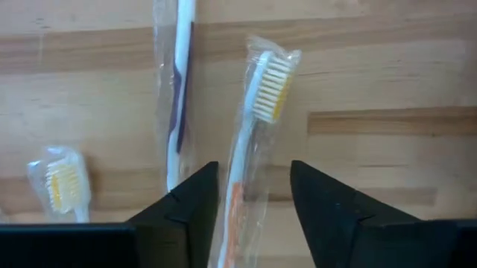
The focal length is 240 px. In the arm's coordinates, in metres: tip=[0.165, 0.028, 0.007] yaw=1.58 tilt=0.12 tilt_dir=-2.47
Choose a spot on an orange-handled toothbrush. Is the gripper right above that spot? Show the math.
Orange-handled toothbrush: at (244, 148)
Going straight down, the gripper lands at: (260, 159)
Gap right in the picture ≈ -0.009 m
Gap up in the picture ≈ 0.006 m
Picture right, in the arm's axes = (cos(yaw), sin(yaw)) = (cos(1.58), sin(1.58)) = (-0.009, 1.000)
Picture up, in the arm's axes = (-sin(yaw), cos(yaw)) = (-1.000, -0.009)
Move = gap right × picture right + gap up × picture up = -0.009 × (-0.009, 1.000) + 0.006 × (-1.000, -0.009) = (-0.006, -0.009) m
Target = tip + move = (0.165, 0.028) + (-0.006, -0.009) = (0.159, 0.019) m
Distance to move = √((-0.006)² + (-0.009)²) = 0.011 m
Lined up (within 0.02 m)? 0.011 < 0.02, so yes
